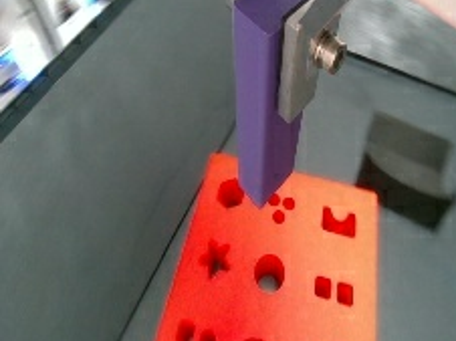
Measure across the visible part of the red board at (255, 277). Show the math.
True size ≈ 23.1 cm
Edges: (176, 277), (376, 277)
Size in the image = 376 − 176 = 200 px
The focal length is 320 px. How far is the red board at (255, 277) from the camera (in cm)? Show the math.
Distance = focal length × true size ÷ size in the image = 320 × 23.1 ÷ 200 = 37.0 cm
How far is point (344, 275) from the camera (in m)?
0.36
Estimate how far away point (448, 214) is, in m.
0.45
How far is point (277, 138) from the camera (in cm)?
16.7
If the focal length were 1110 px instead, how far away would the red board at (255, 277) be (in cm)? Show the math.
Distance = focal length × true size ÷ size in the image = 1110 × 23.1 ÷ 200 = 128.2 cm
